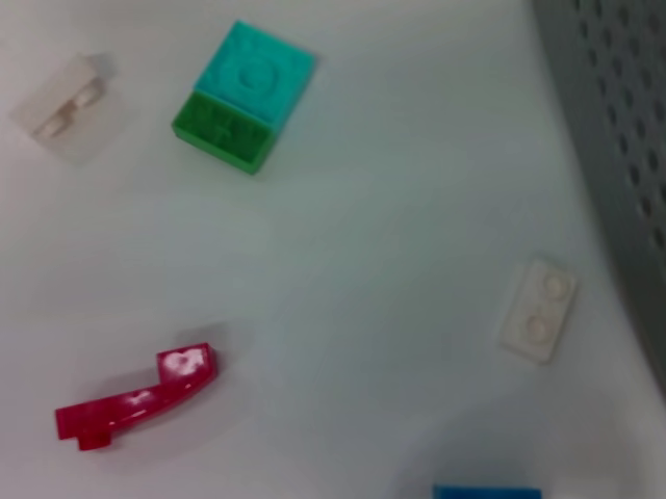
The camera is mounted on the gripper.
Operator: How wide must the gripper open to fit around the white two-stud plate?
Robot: 1.8 cm
